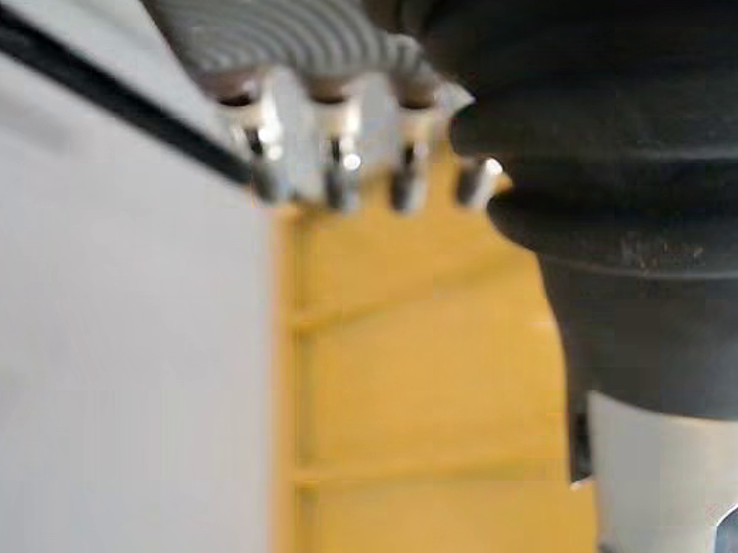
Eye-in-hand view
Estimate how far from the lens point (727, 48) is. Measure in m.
0.054 m

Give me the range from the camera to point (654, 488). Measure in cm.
8.9 cm

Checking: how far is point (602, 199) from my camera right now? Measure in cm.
6.8 cm

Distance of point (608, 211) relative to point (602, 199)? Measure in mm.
2 mm

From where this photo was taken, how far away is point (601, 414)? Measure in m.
0.094 m

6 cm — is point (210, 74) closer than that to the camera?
no

